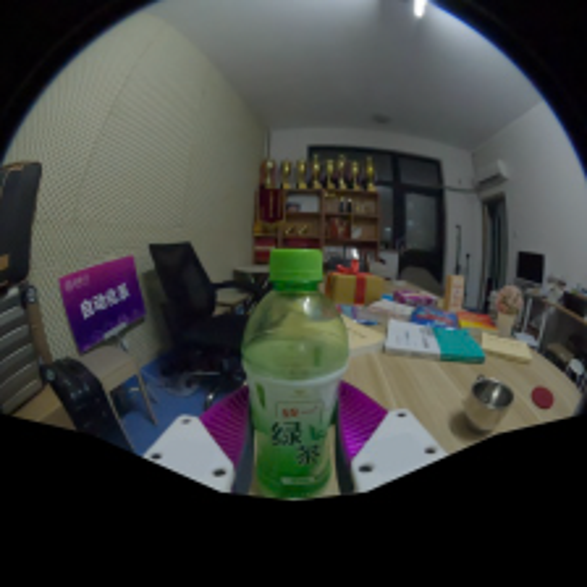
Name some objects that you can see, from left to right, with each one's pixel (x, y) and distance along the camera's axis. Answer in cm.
- black office chair: [208, 341], 118.1 cm
- wooden bookshelf: [302, 218], 325.2 cm
- yellow gift box: [341, 286], 83.1 cm
- white book: [407, 339], 50.0 cm
- teal book: [454, 344], 44.6 cm

